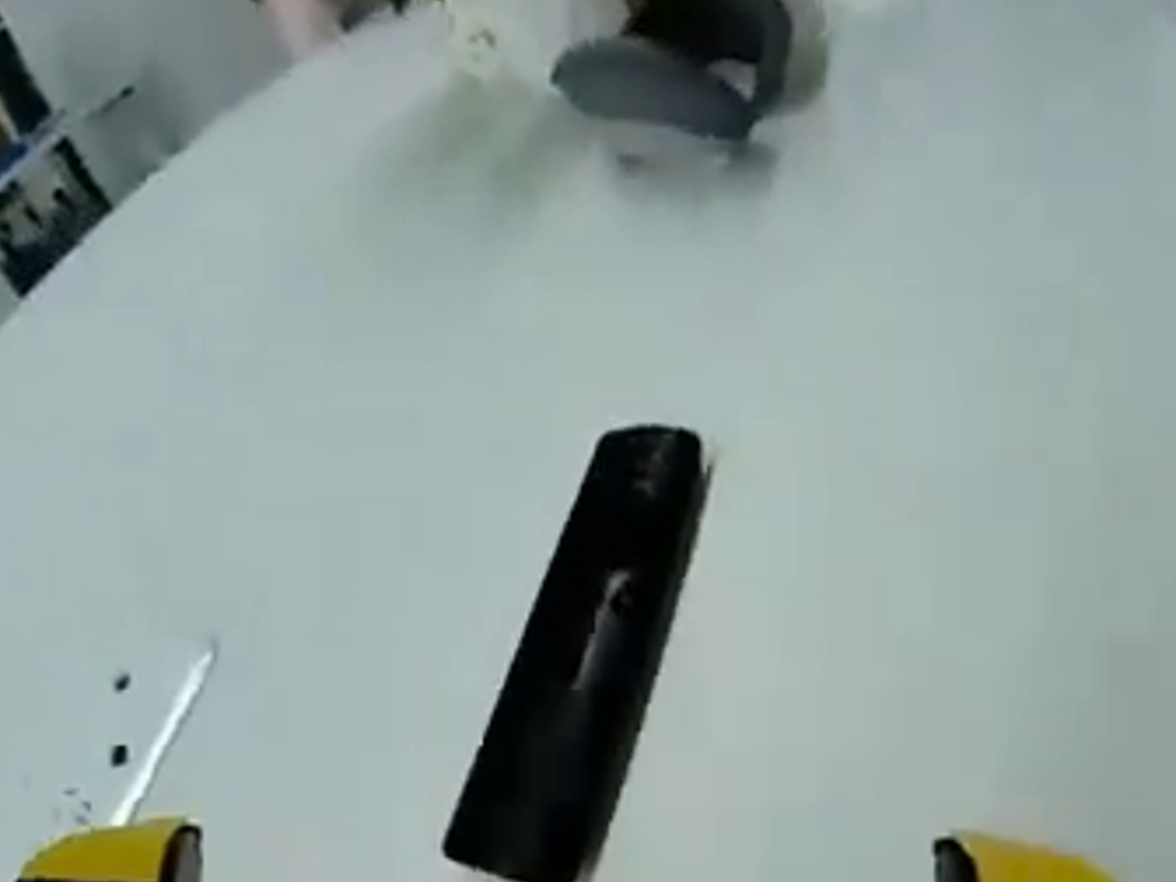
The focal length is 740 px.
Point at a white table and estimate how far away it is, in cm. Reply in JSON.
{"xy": [1100, 446], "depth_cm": 21.3}
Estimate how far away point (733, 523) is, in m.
0.237
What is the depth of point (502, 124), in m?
0.494
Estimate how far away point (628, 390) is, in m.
0.287
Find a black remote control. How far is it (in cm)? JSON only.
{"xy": [582, 652], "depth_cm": 21.1}
